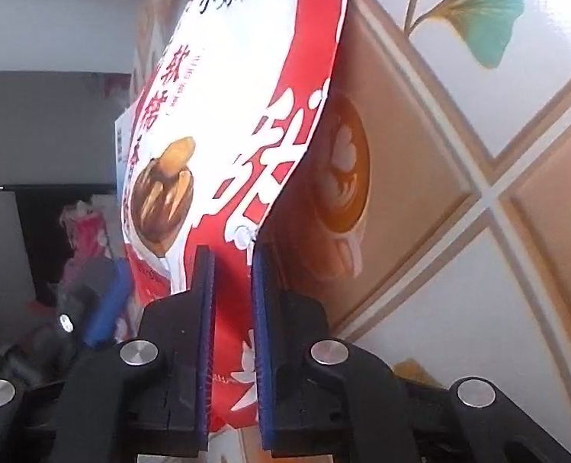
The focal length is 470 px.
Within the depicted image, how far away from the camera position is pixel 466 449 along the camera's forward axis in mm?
67

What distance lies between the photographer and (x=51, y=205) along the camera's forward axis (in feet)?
7.069

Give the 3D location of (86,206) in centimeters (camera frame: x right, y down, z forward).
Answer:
(-96.6, -10.0, 215.5)

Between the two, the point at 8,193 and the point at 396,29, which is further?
the point at 8,193

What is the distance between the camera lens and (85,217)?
2127 mm

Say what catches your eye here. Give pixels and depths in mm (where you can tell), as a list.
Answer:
- tiled counter (570, 14): 80 mm
- red snack bag (227, 135)

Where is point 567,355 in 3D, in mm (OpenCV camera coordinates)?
(59, 28, 84)

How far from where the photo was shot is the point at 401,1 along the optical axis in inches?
4.88

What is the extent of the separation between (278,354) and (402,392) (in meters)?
0.025

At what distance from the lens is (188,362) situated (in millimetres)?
86

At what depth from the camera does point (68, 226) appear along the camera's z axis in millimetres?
2202

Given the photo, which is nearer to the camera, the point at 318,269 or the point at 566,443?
the point at 566,443

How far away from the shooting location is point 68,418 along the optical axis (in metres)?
0.064

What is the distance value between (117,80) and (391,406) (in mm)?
1552

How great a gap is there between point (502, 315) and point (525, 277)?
0.43 inches

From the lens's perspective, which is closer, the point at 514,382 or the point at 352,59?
the point at 514,382

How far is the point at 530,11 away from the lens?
0.089 metres

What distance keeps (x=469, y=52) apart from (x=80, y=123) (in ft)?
6.505
